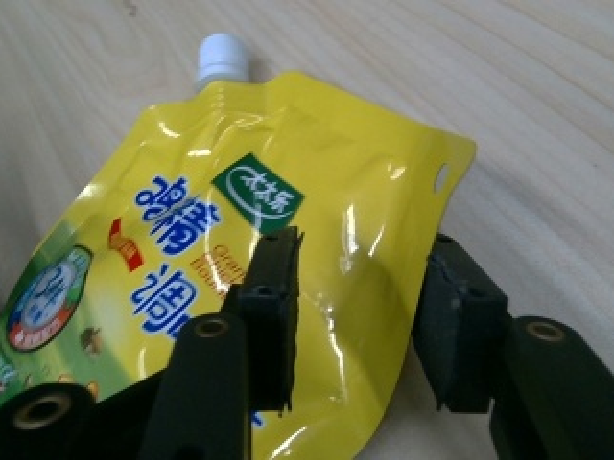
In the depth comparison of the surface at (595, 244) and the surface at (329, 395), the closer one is the surface at (329, 395).
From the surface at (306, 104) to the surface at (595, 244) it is 10.2 centimeters.
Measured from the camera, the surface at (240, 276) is 13.3 centimeters away.
